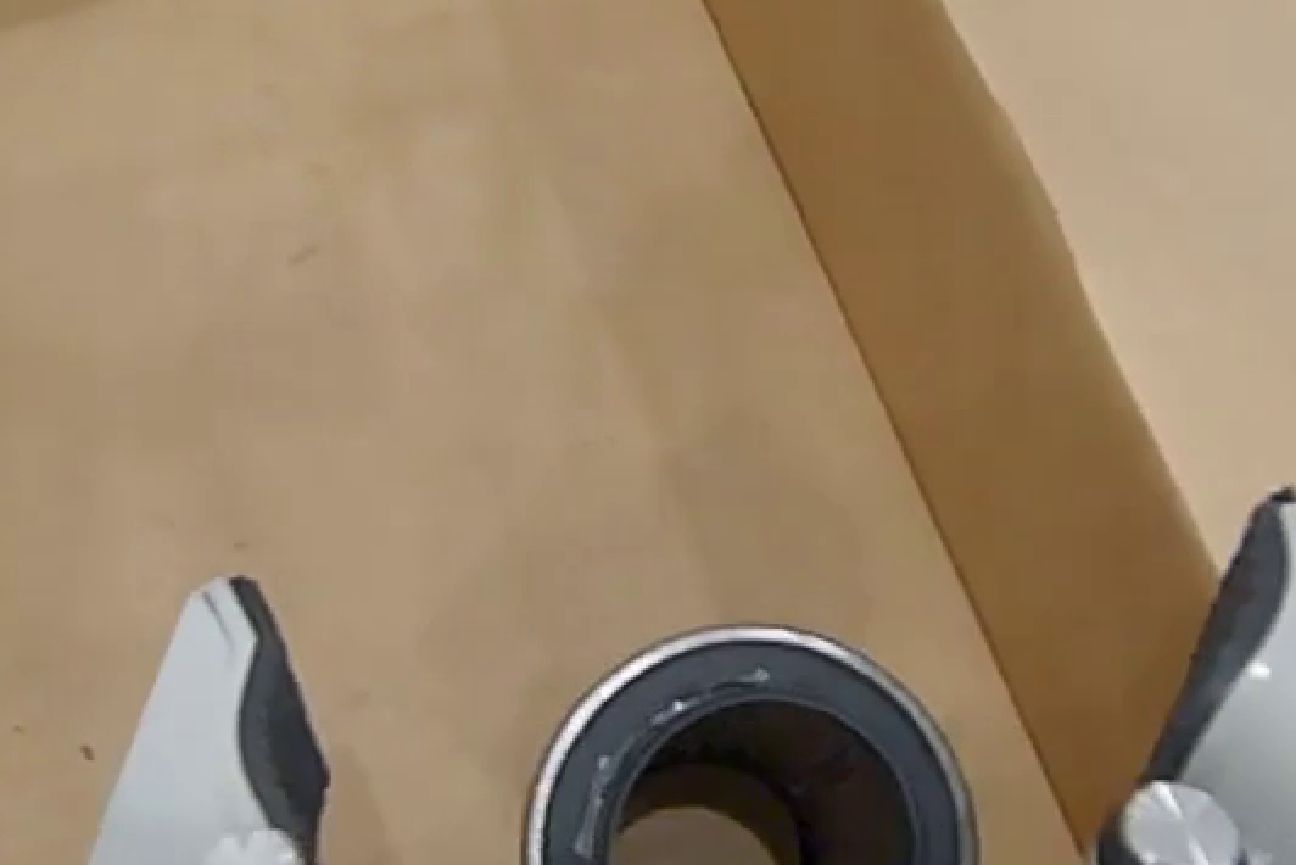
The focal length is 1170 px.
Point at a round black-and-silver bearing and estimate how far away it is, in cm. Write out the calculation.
Location: (685, 724)
Edge pixels: (524, 858), (975, 858)
Apparent span = 975 - 524 = 451 px
Physical span ≈ 5.1 cm
Distance = focal length * physical span / apparent span = 1170 * 5.1 / 451 = 13.2 cm
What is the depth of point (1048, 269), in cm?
16.6
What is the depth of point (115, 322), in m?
0.211
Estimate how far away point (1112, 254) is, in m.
0.164
